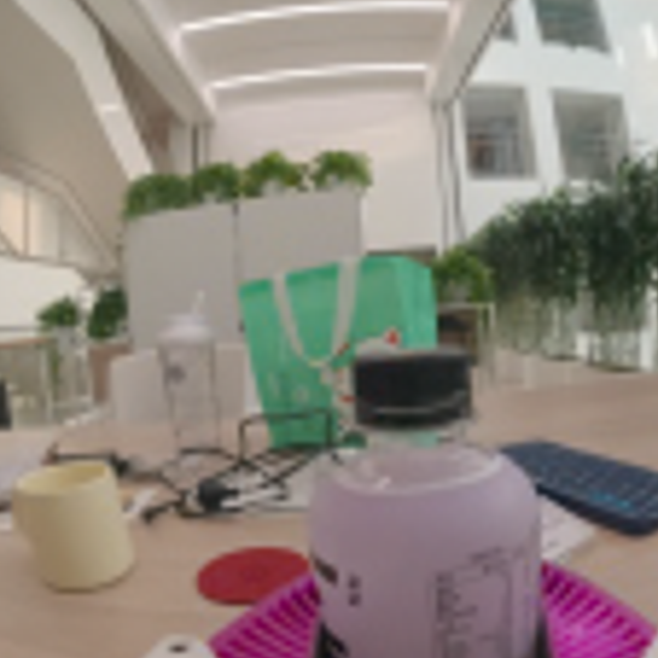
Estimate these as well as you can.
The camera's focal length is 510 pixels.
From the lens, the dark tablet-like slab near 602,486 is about 0.40 m away.
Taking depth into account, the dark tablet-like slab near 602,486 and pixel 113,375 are 1.12 m apart.
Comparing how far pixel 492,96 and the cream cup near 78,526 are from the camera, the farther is pixel 492,96.
